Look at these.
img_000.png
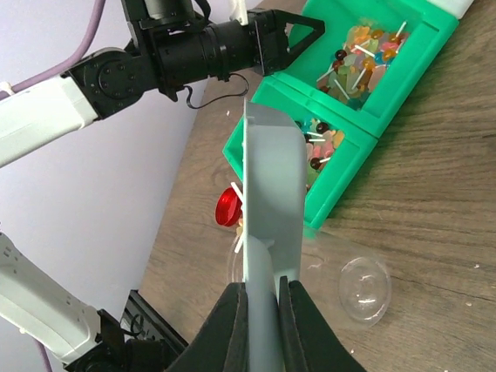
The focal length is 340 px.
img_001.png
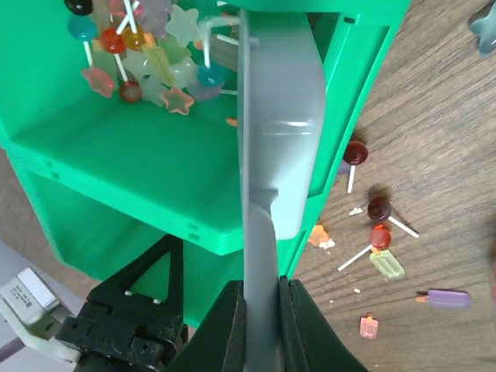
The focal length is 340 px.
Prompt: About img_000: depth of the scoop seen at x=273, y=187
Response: 12.0 cm

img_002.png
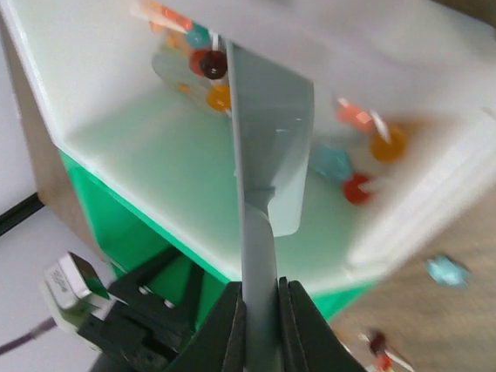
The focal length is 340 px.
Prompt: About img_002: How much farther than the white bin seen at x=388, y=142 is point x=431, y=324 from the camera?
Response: 6.7 cm

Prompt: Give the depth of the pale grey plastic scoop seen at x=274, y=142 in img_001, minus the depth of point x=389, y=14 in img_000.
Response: -24.4 cm

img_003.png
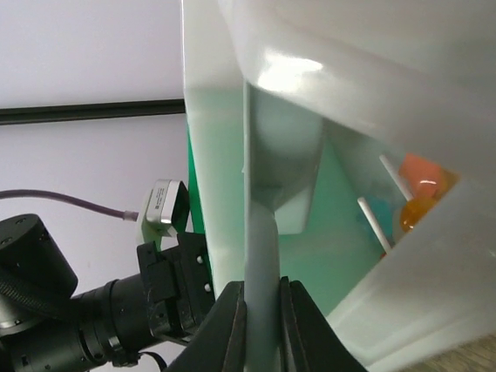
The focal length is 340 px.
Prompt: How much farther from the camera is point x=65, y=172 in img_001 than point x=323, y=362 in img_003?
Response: 13.0 cm

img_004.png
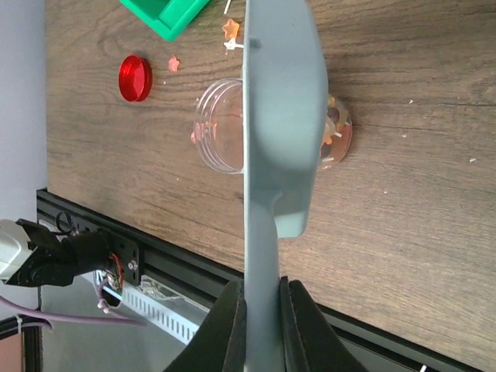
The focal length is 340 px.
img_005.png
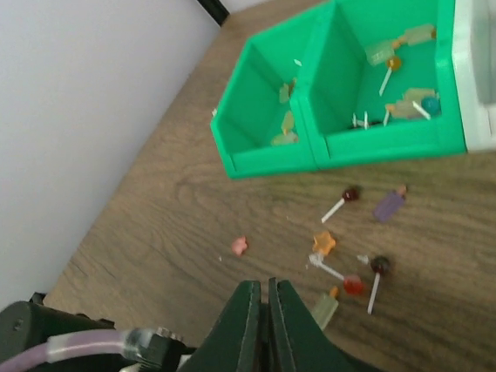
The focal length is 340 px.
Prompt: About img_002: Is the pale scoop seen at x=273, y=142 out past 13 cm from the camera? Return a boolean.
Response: false

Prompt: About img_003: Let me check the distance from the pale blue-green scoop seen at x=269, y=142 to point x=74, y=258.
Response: 78.9 cm

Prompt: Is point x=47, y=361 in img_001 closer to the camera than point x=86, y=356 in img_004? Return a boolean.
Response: true

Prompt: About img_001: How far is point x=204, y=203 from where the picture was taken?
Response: 17.3 cm

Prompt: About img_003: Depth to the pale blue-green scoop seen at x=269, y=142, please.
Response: 9.5 cm

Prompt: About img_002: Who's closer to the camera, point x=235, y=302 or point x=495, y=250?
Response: point x=235, y=302

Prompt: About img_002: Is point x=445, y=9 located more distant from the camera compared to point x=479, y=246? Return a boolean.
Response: false

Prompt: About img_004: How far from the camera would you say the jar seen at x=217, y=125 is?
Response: 22.6 cm

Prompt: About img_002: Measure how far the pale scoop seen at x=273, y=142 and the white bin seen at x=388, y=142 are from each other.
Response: 8.1 cm

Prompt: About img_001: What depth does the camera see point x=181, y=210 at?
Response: 16.9 cm

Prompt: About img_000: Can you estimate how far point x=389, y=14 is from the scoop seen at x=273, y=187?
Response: 31.4 cm

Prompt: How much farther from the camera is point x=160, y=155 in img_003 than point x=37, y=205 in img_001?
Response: 59.3 cm

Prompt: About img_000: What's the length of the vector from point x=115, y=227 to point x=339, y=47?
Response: 64.6 cm

